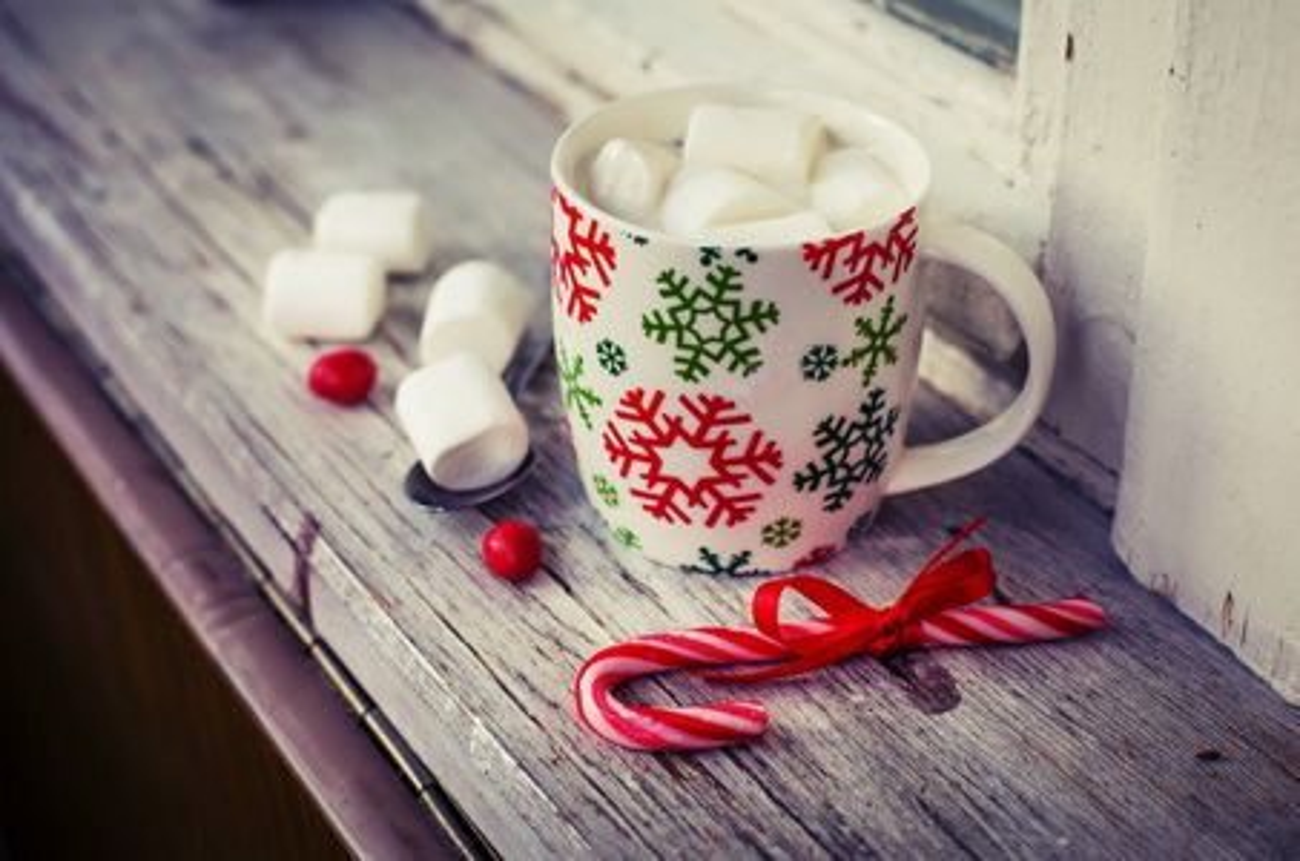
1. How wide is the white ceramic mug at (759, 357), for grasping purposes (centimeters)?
Approximately 10.9 centimeters.
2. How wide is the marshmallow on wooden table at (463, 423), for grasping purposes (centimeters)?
Approximately 2.7 centimeters.
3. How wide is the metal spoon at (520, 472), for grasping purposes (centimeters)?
Approximately 3.2 centimeters.
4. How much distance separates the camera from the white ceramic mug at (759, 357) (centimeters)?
That's 42.4 centimeters.
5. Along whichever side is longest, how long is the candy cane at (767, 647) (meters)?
Approximately 0.119 meters.
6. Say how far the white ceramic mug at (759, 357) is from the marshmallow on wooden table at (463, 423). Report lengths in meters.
~0.097 meters
